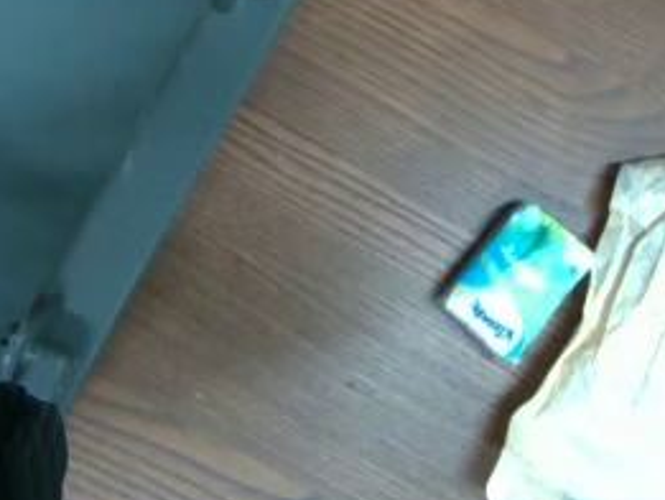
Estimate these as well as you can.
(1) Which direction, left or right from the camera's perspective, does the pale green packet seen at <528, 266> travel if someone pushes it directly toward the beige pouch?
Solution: right
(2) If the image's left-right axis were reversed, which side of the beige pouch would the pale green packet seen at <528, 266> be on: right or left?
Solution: right
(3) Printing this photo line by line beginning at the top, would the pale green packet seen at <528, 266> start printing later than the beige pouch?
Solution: no
